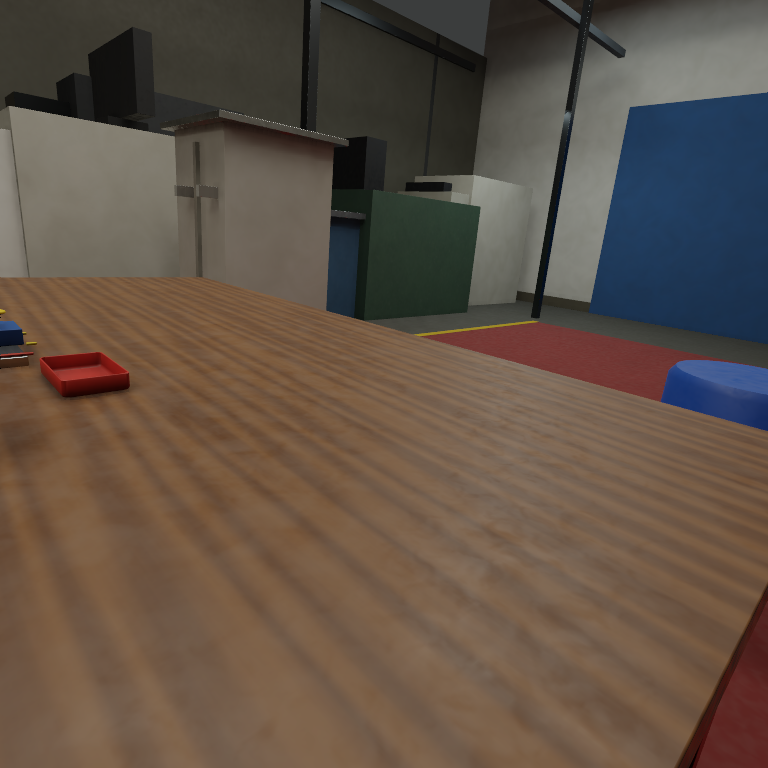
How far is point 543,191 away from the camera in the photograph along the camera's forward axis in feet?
31.598

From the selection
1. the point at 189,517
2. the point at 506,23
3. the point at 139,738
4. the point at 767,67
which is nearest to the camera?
the point at 139,738

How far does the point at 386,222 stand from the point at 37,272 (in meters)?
3.868

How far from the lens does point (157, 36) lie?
6.093 metres

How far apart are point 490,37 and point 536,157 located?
2.670m

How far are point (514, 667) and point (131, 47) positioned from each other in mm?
5286

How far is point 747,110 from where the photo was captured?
7.176 m

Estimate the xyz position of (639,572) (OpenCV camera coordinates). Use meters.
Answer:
(0.242, 0.179, 0.477)

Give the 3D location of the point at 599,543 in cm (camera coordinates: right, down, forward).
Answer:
(22.2, 16.4, 51.9)

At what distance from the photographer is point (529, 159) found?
9.741m

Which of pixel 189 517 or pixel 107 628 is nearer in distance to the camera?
pixel 107 628

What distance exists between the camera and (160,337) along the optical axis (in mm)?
1214

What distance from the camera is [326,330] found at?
1458 mm

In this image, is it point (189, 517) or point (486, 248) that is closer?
point (189, 517)

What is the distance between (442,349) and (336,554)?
931 mm

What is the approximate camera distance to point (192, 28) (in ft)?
20.764

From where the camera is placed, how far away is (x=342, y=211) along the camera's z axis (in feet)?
19.593

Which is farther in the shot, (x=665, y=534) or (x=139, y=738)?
(x=665, y=534)

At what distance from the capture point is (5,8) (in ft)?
16.794

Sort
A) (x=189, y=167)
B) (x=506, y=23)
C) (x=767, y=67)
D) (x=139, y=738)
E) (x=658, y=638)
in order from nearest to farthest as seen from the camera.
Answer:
(x=139, y=738) < (x=658, y=638) < (x=189, y=167) < (x=767, y=67) < (x=506, y=23)

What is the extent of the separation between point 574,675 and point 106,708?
308 mm

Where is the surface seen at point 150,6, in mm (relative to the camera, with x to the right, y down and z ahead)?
(-2768, -4475, 5963)

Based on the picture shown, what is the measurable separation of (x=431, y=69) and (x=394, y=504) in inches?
411.24
